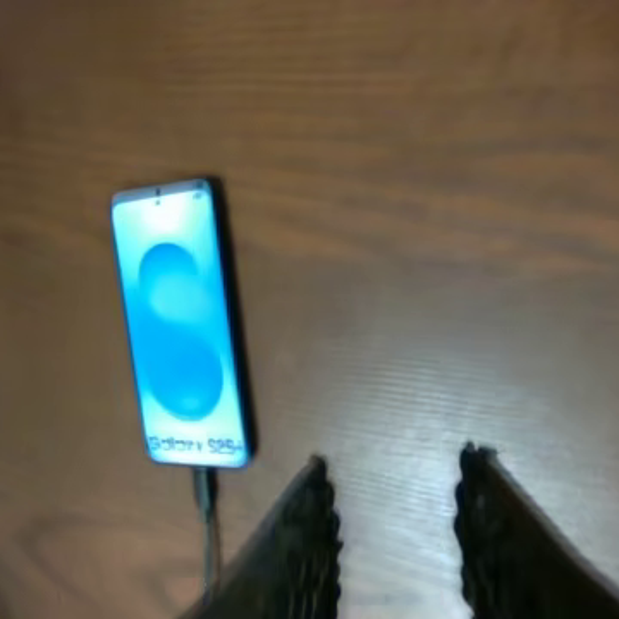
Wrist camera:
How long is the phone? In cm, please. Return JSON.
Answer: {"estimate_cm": 15.9}
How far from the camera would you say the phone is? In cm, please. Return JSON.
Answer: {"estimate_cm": 30.3}
